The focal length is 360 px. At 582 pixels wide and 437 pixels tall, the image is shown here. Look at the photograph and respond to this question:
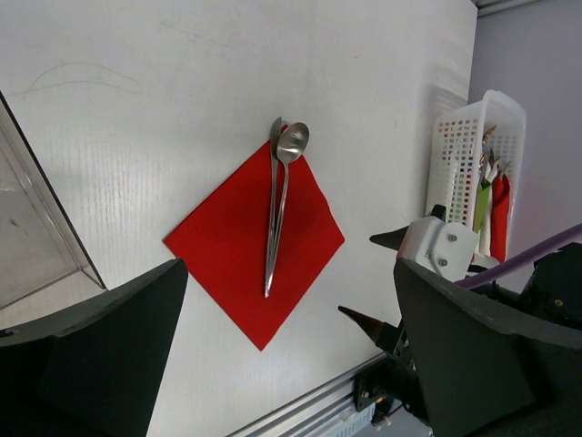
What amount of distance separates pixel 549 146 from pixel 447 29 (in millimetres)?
325

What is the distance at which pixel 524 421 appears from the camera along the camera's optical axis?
0.226 feet

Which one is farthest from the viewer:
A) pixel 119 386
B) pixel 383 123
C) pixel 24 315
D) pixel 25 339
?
pixel 383 123

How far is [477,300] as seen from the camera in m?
0.10

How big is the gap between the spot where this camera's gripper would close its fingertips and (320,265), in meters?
0.36

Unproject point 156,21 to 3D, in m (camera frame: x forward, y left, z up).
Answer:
(0.310, 0.120, 0.178)

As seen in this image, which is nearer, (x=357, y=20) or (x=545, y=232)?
(x=357, y=20)

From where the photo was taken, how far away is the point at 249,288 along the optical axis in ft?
1.39

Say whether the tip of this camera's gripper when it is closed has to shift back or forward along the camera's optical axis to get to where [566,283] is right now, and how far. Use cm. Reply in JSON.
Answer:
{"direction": "forward", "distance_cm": 8.3}

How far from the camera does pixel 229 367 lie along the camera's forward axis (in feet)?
1.38

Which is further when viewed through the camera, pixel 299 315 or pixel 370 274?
pixel 370 274

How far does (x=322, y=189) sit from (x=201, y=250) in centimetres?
19.4

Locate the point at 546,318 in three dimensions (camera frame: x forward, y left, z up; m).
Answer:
(0.230, -0.165, -0.061)

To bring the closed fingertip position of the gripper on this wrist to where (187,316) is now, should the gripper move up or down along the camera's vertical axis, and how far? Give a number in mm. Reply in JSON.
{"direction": "down", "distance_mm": 79}

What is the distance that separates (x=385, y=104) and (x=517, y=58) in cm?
44.5

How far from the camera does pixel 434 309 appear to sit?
0.11m

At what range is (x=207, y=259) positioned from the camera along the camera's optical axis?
37.8 cm

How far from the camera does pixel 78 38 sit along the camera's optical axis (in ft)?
0.89

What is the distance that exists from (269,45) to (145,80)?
0.507 ft

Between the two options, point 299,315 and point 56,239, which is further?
point 299,315

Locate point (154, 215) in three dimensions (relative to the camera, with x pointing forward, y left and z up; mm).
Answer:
(331, 130, 8)

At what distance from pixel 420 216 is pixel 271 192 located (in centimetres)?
38.9

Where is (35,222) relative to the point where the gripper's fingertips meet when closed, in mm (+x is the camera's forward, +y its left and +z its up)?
(118, 194, 18)

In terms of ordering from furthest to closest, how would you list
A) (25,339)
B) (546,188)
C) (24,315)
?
(546,188)
(24,315)
(25,339)

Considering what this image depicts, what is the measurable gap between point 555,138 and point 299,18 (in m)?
0.63

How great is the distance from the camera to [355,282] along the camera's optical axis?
574 mm

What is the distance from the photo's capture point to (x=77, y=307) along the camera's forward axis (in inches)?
3.65
